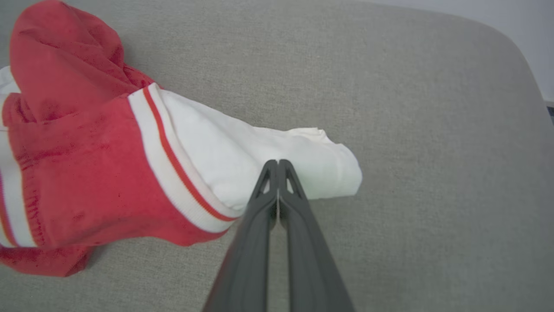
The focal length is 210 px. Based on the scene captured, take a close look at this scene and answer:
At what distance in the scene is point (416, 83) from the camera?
0.23 metres

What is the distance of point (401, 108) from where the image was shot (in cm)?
21.8

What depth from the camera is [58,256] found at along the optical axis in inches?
5.75

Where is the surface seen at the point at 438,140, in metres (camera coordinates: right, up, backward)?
(0.163, 0.014, -0.207)

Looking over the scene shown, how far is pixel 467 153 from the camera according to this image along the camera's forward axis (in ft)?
0.67

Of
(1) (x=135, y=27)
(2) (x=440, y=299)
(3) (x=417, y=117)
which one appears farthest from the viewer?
(1) (x=135, y=27)

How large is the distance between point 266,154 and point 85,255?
174 millimetres

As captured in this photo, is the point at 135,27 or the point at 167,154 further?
the point at 135,27

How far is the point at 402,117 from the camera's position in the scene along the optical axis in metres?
0.21

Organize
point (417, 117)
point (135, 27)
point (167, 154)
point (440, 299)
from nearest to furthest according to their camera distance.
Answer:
point (167, 154) → point (440, 299) → point (417, 117) → point (135, 27)

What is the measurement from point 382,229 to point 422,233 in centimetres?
3.5

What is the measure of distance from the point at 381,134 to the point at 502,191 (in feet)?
0.41

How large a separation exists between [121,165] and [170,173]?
0.03 m

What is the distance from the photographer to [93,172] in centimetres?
11.3

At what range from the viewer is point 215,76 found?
22.6 centimetres

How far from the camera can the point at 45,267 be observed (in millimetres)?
143

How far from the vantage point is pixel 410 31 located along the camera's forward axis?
0.27 meters

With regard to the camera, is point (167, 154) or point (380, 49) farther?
point (380, 49)

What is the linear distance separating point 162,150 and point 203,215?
0.133 feet

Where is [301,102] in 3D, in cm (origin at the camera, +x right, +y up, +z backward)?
(2.6, 5.2, -21.5)

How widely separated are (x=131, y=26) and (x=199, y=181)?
27.5 cm

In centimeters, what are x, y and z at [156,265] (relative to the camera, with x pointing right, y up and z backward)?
(-9.5, -8.9, -16.5)

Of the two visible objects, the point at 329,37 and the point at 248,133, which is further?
the point at 329,37
